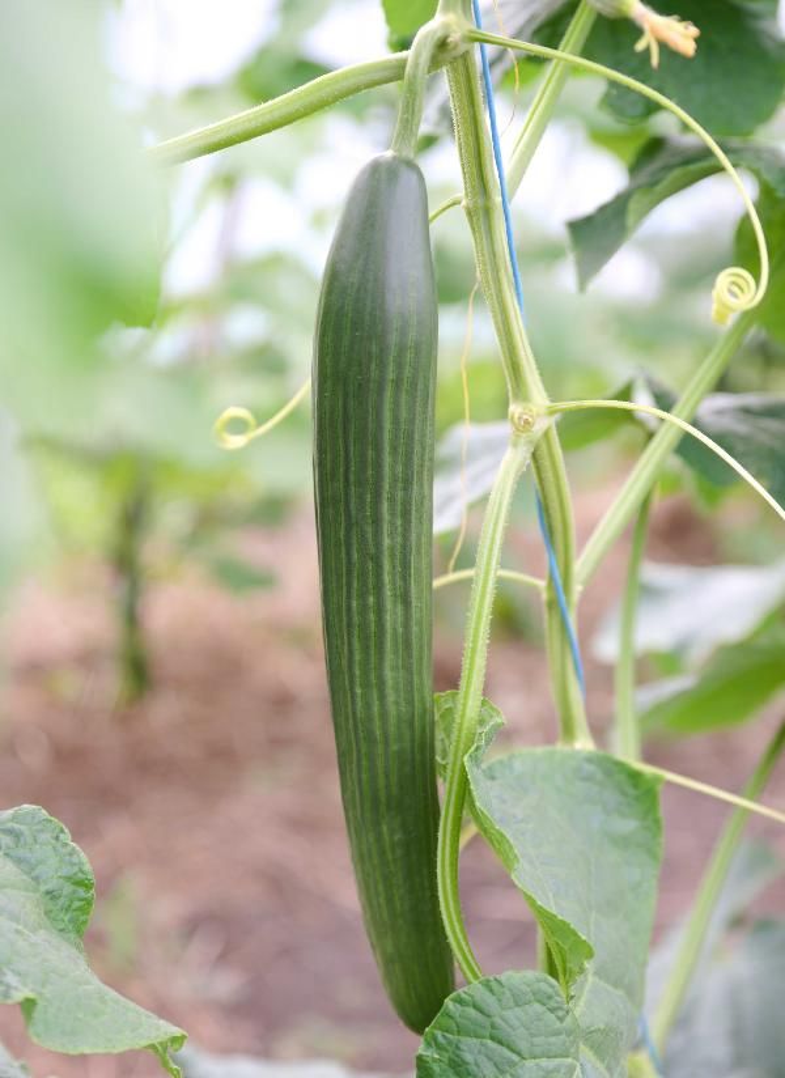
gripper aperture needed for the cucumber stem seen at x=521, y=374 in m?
Best guess: 0.011 metres.

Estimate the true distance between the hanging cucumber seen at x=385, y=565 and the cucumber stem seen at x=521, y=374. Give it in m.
I get 0.098 metres.

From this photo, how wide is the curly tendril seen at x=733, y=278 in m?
I'd estimate 0.003 metres.

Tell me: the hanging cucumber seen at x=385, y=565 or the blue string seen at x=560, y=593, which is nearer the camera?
The hanging cucumber is closest.

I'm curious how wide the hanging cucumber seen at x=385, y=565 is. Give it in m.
0.037 metres, roughly.

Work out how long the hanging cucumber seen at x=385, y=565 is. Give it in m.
Looks like 0.291 metres.

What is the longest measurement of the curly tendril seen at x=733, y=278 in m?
It's about 0.137 metres long.

